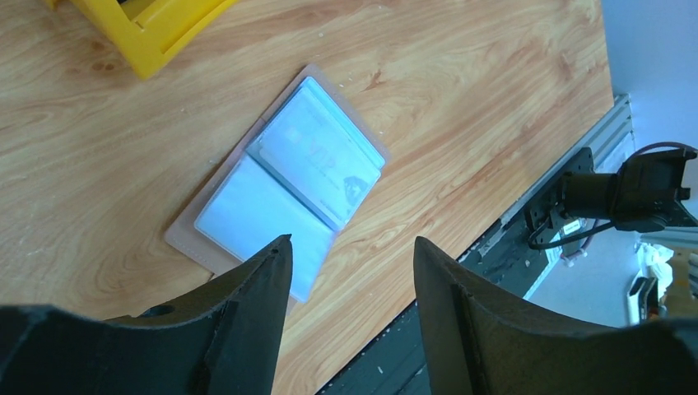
Compared with the surface at (475, 225), the surface at (635, 62) is farther from the lens by 21 cm.
The distance separating the surface at (183, 285) and the surface at (413, 18) is roughly 29 cm.
The depth at the surface at (413, 18) is 33 cm.
